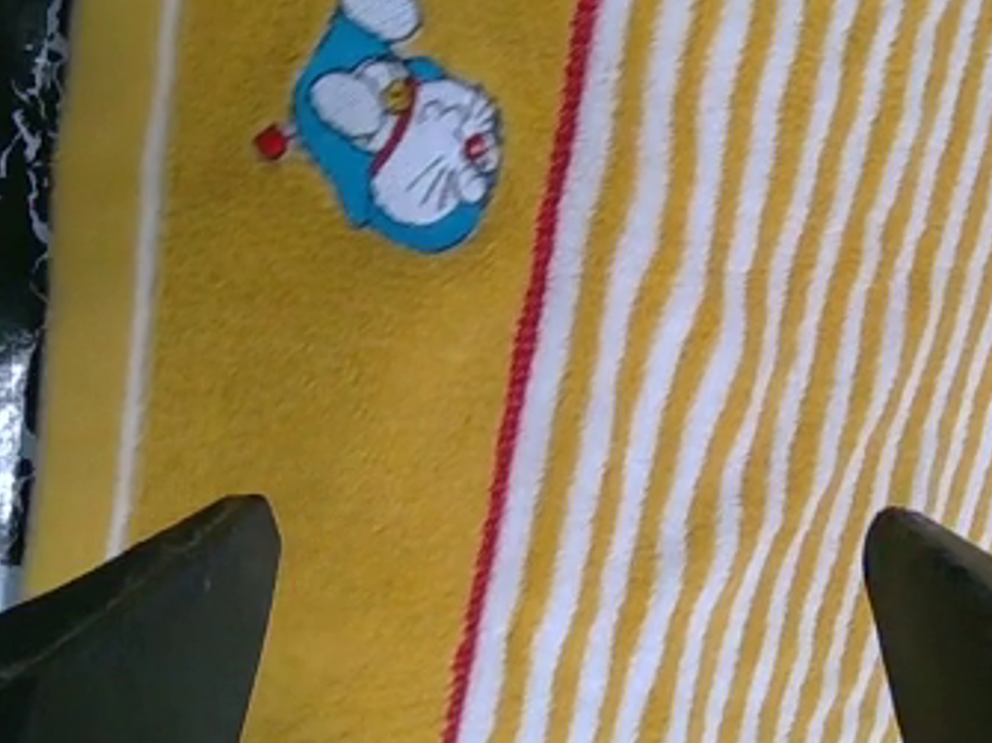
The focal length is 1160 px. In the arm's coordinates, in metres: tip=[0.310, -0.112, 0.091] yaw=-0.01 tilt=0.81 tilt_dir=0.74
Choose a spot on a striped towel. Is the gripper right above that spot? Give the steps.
Striped towel: pixel (676, 116)
Going straight down, the gripper lands at: (308, 373)
Error right in the picture ≈ 0.084 m
Error up in the picture ≈ 0.040 m
Picture right, in the arm's axes = (cos(yaw), sin(yaw)) = (cos(-0.01), sin(-0.01)) = (1.000, -0.010)
Picture up, in the arm's axes = (-sin(yaw), cos(yaw)) = (0.010, 1.000)
Move = error right · picture right + error up · picture up = 0.084 · (1.000, -0.010) + 0.040 · (0.010, 1.000) = (0.084, 0.039) m
Goal = tip + move = (0.310, -0.112) + (0.084, 0.039) = (0.394, -0.073) m
Length of the move = √(0.084² + 0.039²) = 0.093 m
Lined up (within 0.02 m)? 0.093 ≥ 0.02, so no
